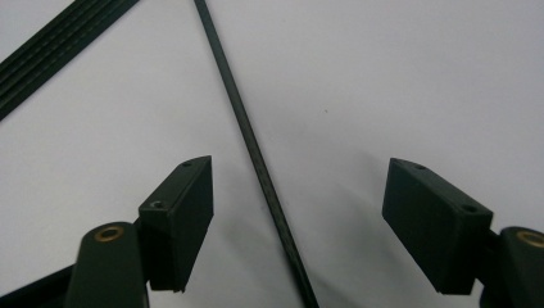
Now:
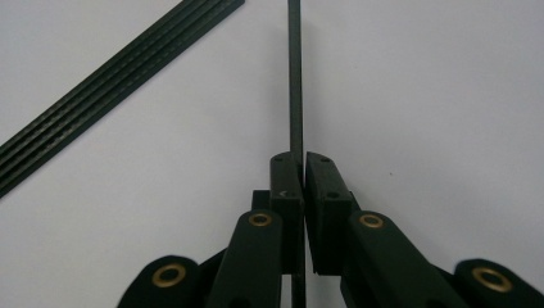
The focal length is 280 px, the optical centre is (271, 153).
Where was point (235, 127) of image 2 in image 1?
[169, 91]
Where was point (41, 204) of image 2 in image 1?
out of view
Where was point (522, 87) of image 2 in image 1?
[440, 22]
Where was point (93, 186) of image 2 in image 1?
[20, 169]
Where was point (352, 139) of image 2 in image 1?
[287, 86]
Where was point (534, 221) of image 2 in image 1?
[463, 137]
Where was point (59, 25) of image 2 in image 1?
out of view
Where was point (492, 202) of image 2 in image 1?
[424, 125]
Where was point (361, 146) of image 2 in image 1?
[296, 92]
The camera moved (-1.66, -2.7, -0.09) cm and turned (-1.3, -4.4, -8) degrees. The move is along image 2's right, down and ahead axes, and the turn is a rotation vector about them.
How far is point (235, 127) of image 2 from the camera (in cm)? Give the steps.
Match in image 1: (169, 91)
Lens distortion: small
Corrected for the turn = (169, 91) rotated by (1.3, 4.4, 8) degrees = (202, 74)
Disparity in y = 74 - 127 = -53 px
Pixels from centre = 74 - 153 = -79 px
Depth = (focal length * move down - pixels from centre * move ahead) / disparity = (280 * (-2.7) - (-79) * (-0.09)) / (-53) = (-756 - 7.11) / (-53) = -763.11 / (-53) = 14.4 cm
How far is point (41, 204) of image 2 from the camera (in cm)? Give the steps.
Match in image 1: out of view, so can't triangulate
Depth ≈ 13.3 cm
